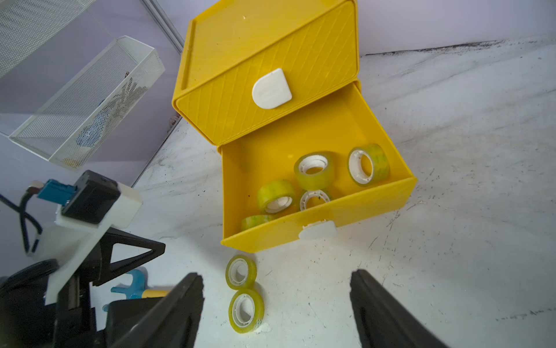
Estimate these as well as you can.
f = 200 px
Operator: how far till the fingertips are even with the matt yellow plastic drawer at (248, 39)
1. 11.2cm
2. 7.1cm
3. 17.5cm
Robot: 3.
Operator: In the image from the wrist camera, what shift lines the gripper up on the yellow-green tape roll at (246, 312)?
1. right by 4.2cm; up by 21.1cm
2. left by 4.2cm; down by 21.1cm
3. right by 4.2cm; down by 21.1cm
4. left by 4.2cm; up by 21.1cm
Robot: 2.
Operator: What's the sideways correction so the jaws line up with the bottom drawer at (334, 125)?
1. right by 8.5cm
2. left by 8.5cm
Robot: 1.
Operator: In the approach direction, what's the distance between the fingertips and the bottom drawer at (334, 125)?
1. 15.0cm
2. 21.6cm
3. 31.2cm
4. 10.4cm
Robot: 2.
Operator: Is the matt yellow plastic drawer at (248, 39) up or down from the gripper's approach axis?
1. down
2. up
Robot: 2.
